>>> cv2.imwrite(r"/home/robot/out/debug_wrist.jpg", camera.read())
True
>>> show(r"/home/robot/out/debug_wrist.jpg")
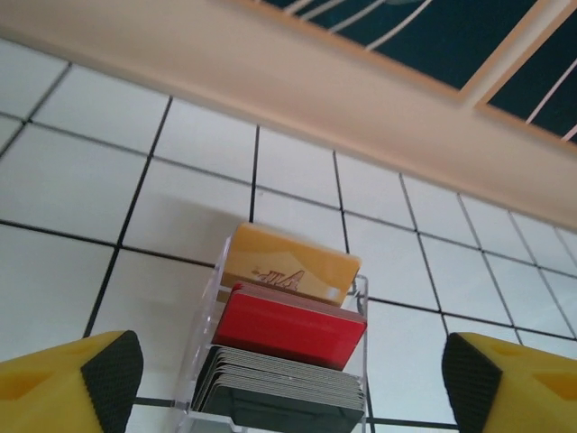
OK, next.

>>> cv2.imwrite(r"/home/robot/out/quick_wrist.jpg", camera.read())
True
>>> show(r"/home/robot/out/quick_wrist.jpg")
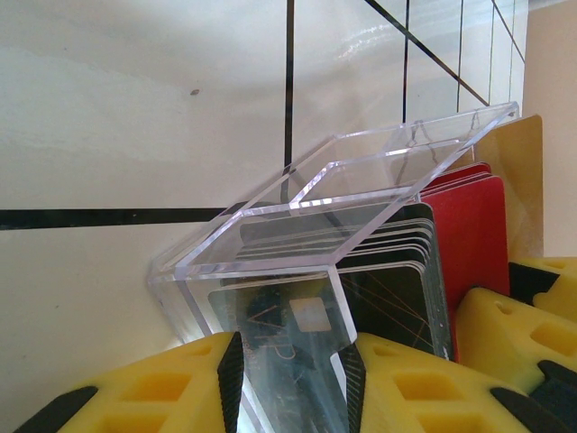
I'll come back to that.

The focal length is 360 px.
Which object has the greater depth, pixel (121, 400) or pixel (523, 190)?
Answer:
pixel (523, 190)
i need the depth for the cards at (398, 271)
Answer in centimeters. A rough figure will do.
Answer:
8 cm
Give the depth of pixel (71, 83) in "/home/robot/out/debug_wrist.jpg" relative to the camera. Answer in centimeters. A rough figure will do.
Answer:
34 cm
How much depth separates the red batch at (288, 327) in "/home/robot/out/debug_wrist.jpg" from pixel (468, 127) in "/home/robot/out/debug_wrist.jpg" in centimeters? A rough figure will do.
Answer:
26 cm
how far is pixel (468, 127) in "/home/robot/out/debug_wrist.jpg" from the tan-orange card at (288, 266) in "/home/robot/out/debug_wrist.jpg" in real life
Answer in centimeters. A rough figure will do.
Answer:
37 cm
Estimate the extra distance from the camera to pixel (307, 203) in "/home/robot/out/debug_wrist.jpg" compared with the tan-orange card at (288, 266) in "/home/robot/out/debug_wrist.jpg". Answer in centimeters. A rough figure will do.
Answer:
14 cm
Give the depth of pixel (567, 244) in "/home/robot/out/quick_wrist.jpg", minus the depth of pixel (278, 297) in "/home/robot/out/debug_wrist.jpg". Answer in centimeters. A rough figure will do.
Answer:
30 cm
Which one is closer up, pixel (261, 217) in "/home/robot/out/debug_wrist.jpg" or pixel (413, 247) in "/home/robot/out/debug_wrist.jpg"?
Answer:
pixel (261, 217) in "/home/robot/out/debug_wrist.jpg"
